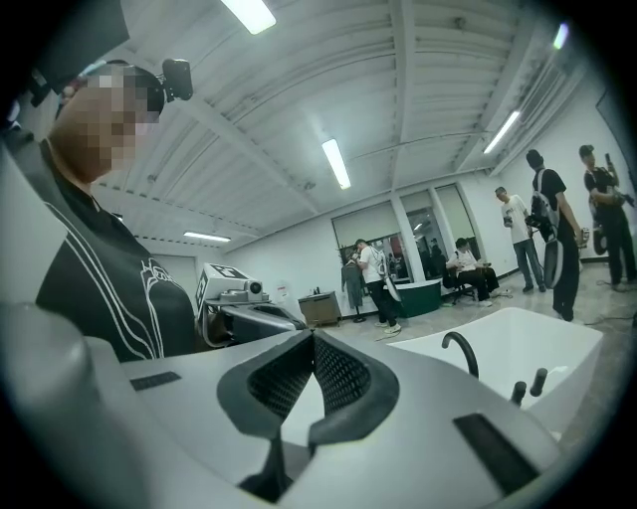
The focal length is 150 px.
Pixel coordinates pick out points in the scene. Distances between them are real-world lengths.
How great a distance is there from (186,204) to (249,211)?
48.74 inches

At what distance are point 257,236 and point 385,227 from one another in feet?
10.858

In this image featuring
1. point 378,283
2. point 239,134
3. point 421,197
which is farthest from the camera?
point 421,197

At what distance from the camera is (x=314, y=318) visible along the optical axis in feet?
10.316

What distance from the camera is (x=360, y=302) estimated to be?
309.8 cm

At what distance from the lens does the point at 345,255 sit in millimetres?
3483

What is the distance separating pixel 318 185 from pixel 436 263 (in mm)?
2904

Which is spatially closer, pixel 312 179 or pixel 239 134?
pixel 239 134

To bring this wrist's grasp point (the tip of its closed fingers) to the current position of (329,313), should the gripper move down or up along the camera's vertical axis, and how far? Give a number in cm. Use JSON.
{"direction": "down", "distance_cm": 117.6}

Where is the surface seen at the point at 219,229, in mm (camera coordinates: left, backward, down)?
(2148, -2953, -593)

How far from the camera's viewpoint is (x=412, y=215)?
3.130m

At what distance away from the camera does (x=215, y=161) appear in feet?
5.017

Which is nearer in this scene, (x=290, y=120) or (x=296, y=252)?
(x=290, y=120)

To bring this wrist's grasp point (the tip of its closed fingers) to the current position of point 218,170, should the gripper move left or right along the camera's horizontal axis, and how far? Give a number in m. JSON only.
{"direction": "left", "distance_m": 1.350}

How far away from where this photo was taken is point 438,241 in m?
2.931

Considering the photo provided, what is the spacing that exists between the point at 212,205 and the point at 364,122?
2.792 meters

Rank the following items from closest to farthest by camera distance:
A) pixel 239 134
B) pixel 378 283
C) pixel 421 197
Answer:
pixel 239 134 < pixel 378 283 < pixel 421 197

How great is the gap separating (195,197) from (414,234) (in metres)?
4.460

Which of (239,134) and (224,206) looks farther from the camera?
(224,206)

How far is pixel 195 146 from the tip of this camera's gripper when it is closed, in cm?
218.9

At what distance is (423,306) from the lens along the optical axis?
90.76 inches

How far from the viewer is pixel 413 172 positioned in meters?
2.606

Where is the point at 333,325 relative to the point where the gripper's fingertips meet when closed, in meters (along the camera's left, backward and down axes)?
(-0.374, -2.930, 1.444)

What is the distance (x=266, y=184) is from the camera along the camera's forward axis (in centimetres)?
230.4

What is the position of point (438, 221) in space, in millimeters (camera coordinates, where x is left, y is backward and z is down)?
(-2844, -2901, -815)

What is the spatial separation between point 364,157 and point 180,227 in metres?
3.903

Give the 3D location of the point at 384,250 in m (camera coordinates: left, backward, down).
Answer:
(-1.577, -3.309, -0.137)
